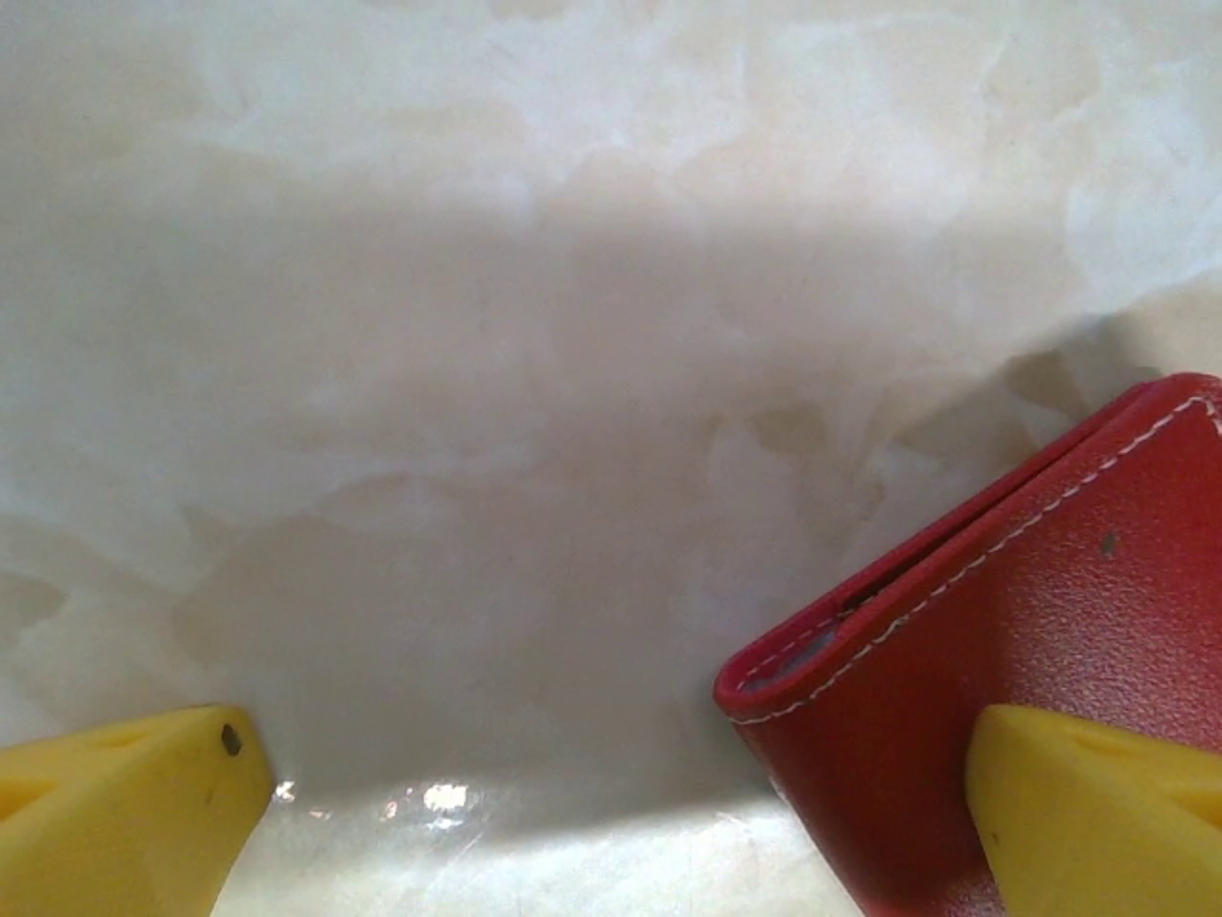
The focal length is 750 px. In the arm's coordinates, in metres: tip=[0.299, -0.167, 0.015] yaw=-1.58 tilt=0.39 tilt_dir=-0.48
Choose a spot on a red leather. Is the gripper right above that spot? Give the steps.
Red leather: pixel (1066, 591)
Going straight down, the gripper lands at: (597, 720)
Error right in the picture ≈ 0.056 m
Error up in the picture ≈ 0.020 m
Picture right, in the arm's axes = (cos(yaw), sin(yaw)) = (cos(-1.58), sin(-1.58)) = (-0.009, -1.000)
Picture up, in the arm's axes = (-sin(yaw), cos(yaw)) = (1.000, -0.009)
Move = error right * picture right + error up * picture up = 0.056 * (-0.009, -1.000) + 0.020 * (1.000, -0.009) = (0.019, -0.056) m
New position = tip + move = (0.299, -0.167) + (0.019, -0.056) = (0.318, -0.223) m
Distance to move = sqrt(0.019^2 + (-0.056)^2) = 0.059 m
Lined up (within 0.02 m)? 0.059 >= 0.02, so no
